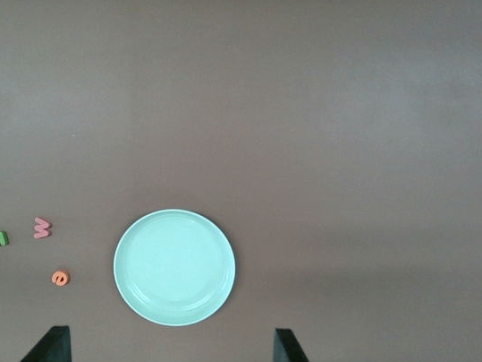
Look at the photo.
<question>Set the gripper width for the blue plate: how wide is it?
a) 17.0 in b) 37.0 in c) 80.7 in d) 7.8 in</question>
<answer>d) 7.8 in</answer>
